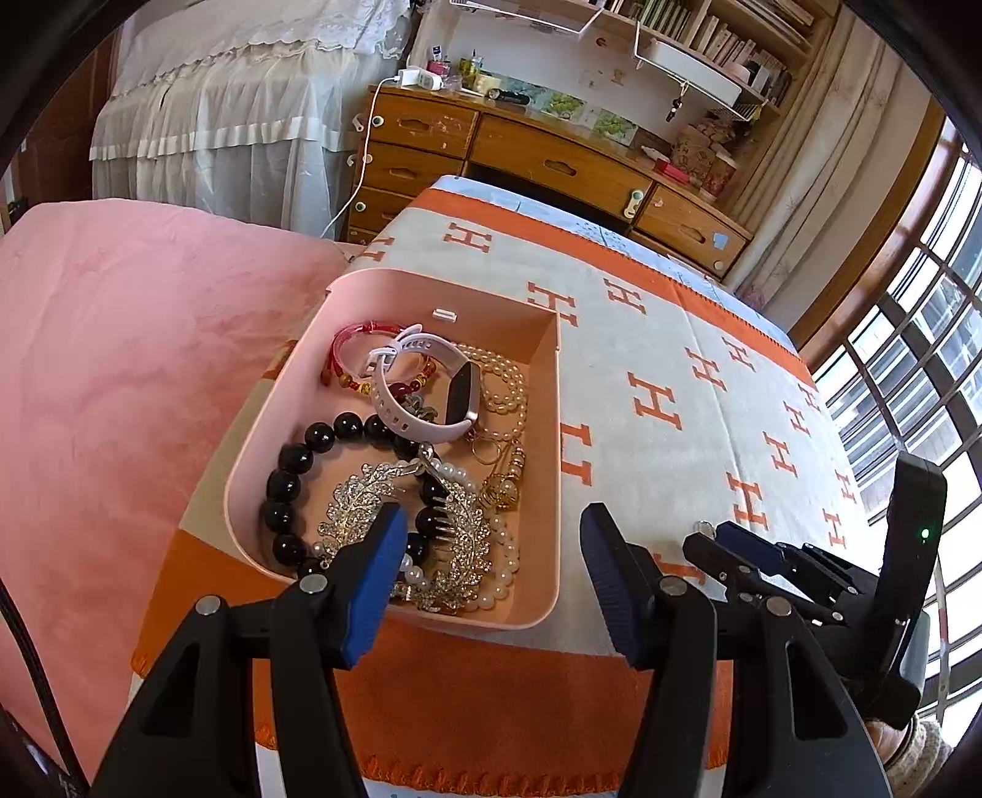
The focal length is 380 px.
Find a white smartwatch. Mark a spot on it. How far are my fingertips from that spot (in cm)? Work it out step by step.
Where the fingertips would meet: pixel (488, 515), depth ≈ 13.1 cm
White smartwatch: pixel (465, 372), depth ≈ 20.7 cm
Forward = object depth − fingertip depth = 20.7 − 13.1 = 7.6 cm
Right of the fingertips ≈ -1.3 cm
Down from the fingertips ≈ -5.9 cm
Distance = √(forward² + right² + down²) = √(7.6² + (-1.3)² + (-5.9)²) = 9.7 cm
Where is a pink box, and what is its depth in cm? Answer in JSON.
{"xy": [520, 331], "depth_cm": 23.4}
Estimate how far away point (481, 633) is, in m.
0.149
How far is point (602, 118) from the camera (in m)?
1.055
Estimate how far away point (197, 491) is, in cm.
14.5
